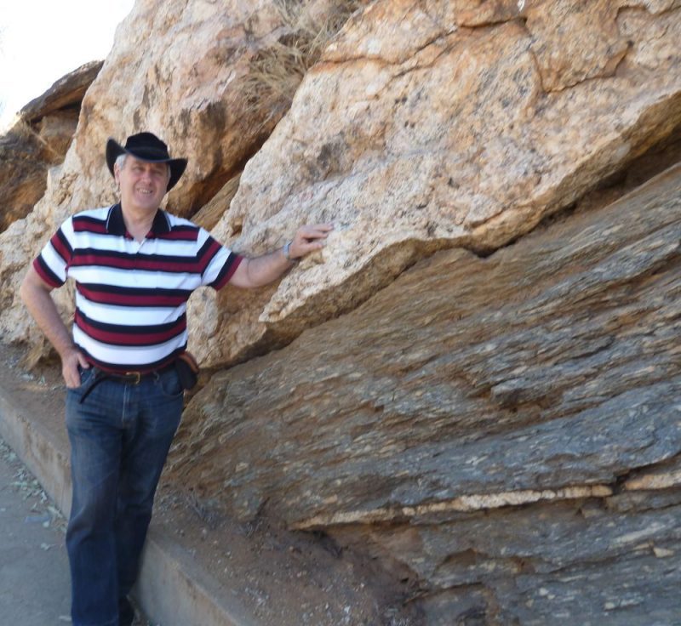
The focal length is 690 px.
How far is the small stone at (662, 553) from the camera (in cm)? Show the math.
Edges: (653, 551), (675, 553)
Physical span ~ 7.7 cm
Apparent span = sqrt((675 - 653)**2 + (553 - 551)**2) = 22 px
Depth = focal length * physical span / apparent span = 690 * 7.7 / 22 = 241.5 cm
